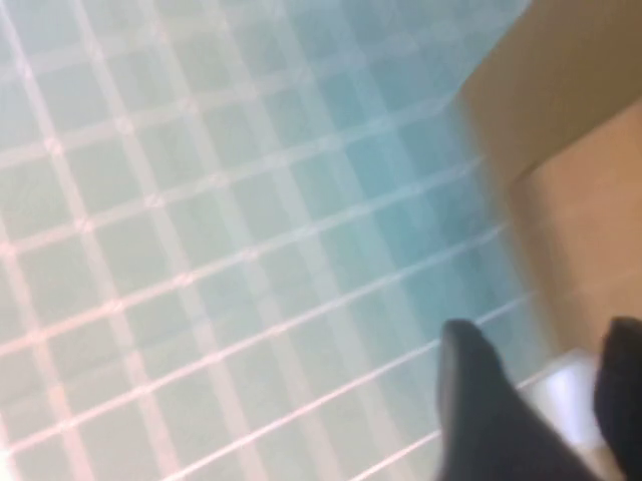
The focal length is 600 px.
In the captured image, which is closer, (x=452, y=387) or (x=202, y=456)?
(x=452, y=387)

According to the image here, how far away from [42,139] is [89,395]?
0.15m

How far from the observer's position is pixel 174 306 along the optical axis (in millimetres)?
353

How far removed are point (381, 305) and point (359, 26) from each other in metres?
0.20

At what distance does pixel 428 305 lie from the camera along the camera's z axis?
0.40 m

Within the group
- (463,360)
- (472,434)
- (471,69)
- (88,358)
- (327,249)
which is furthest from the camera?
(471,69)

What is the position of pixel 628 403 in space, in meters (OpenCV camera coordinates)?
(0.055, 0.027, 0.106)

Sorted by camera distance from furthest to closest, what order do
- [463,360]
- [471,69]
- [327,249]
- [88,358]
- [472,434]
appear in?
[471,69]
[327,249]
[88,358]
[463,360]
[472,434]

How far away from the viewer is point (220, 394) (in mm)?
348

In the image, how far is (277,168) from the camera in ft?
1.29

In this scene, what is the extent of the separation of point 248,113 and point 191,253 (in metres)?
0.10

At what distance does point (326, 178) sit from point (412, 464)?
1.150 ft

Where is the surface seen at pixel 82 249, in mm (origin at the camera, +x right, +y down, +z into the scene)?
(-131, 1, 346)

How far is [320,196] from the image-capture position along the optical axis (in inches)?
15.66

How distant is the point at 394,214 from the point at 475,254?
0.212ft

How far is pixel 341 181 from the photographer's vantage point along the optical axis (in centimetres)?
40.5

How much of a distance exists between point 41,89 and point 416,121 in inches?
9.65

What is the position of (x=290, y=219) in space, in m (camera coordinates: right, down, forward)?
(-0.014, -0.018, 0.388)

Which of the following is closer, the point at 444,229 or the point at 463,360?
the point at 463,360

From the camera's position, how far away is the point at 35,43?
0.37 metres

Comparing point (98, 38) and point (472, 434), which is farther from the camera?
point (98, 38)

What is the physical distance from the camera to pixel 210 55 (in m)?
0.40

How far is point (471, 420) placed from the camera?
0.07m
